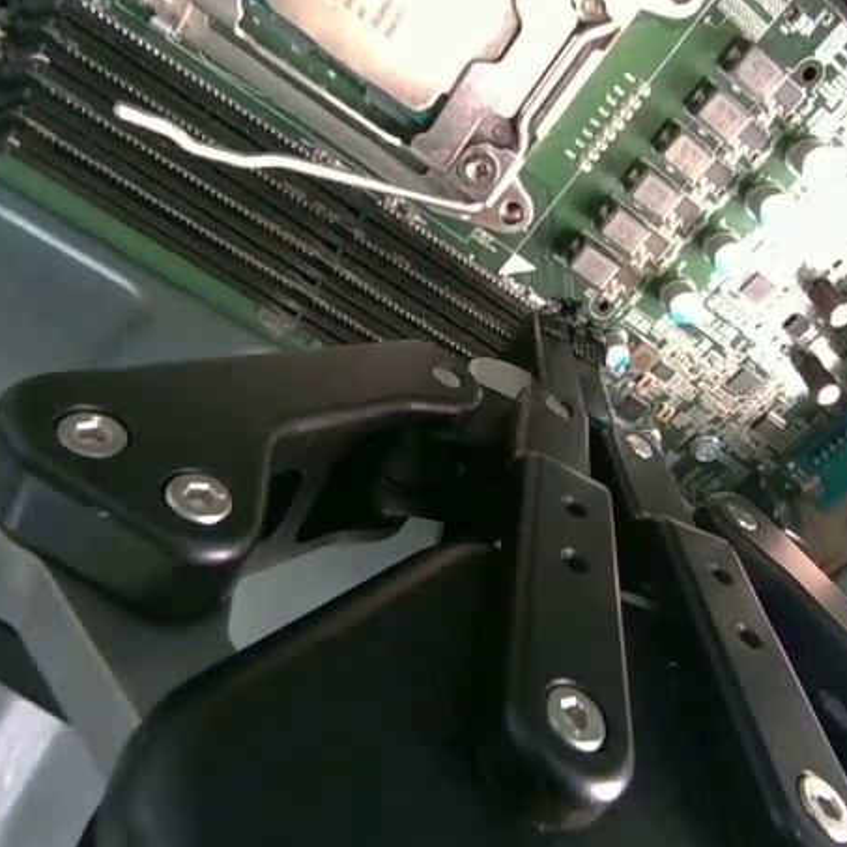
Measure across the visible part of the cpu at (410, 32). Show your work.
True span ≈ 4.1 cm
Edges: (301, 32), (513, 32)
Span in the image = 513 - 301 = 212 px
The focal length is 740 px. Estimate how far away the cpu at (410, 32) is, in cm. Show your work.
Depth = focal length × true span / span in the image = 740 × 4.1 / 212 = 14.3 cm
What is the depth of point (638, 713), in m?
0.08
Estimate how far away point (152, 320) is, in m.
0.17
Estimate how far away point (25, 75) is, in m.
0.15
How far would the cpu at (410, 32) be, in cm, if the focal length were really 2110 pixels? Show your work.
Depth = focal length × true span / span in the image = 2110 × 4.1 / 212 = 40.8 cm
